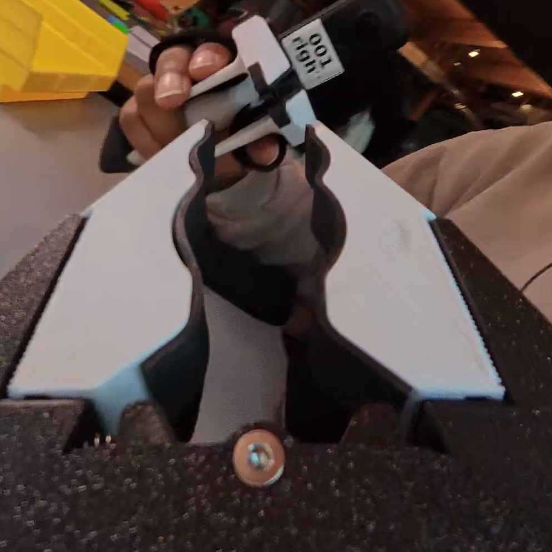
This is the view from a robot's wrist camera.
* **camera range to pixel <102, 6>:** 95.8 cm.
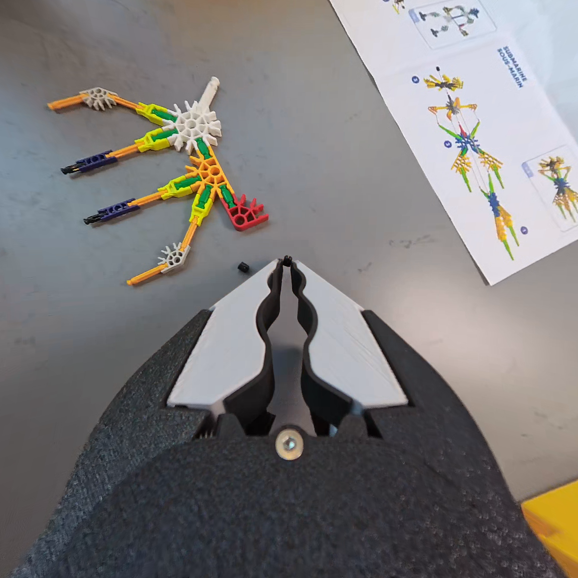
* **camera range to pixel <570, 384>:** 17.3 cm.
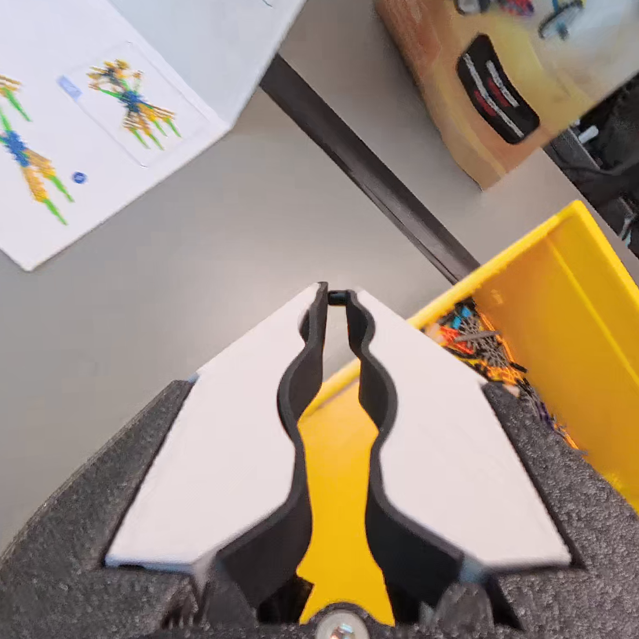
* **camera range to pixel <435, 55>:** 34.0 cm.
